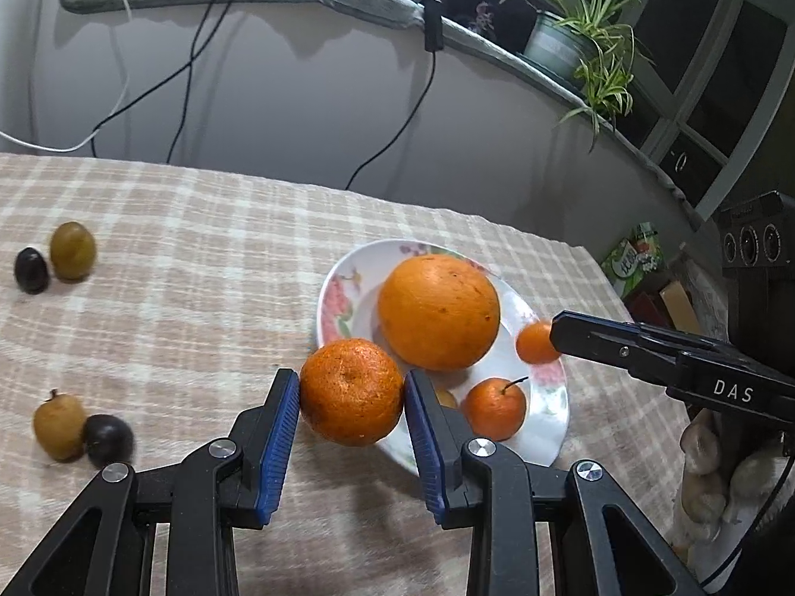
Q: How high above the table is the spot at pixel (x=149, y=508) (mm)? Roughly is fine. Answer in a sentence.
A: It's 84 mm up.
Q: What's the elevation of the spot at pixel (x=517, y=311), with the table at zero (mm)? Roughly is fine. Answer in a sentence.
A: It's 28 mm up.
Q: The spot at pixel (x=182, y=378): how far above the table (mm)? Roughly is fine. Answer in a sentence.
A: It's 0 mm up.
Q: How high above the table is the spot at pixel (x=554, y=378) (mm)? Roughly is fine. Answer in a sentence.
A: It's 27 mm up.
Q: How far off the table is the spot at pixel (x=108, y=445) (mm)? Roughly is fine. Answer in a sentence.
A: Its height is 18 mm.
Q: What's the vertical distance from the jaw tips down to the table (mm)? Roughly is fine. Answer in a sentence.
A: I'd estimate 64 mm.
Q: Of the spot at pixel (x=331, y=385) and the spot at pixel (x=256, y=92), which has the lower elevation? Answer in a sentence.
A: The spot at pixel (x=256, y=92) is lower.
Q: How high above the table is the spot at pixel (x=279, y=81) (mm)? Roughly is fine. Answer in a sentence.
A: It's 50 mm up.
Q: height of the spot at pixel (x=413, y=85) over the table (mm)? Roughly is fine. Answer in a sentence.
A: Its height is 93 mm.
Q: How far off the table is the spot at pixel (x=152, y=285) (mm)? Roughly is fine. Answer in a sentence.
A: Its height is 0 mm.
